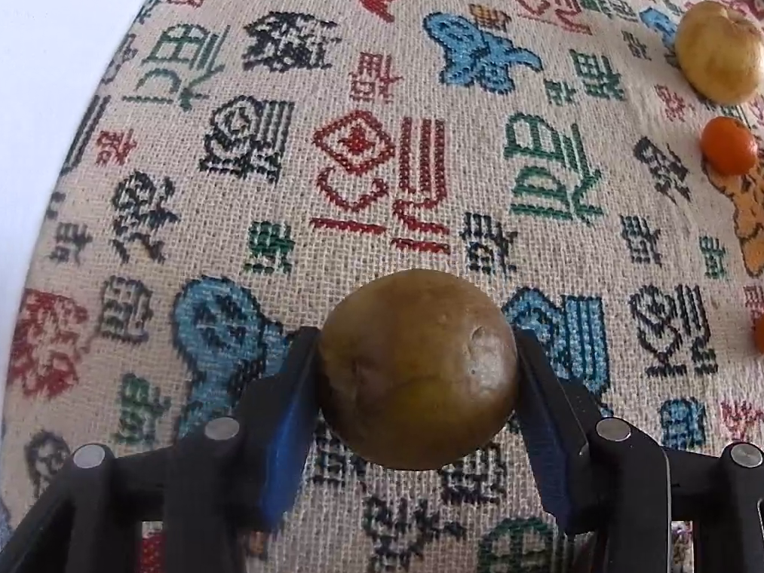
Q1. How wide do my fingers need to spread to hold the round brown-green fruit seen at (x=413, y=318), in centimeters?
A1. 4.4 cm.

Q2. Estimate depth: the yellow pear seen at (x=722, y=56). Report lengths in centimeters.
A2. 21.1 cm.

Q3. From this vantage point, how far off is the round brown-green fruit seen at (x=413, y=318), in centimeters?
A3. 9.2 cm.

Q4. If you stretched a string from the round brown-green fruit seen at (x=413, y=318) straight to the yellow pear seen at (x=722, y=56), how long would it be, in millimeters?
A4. 241 mm.

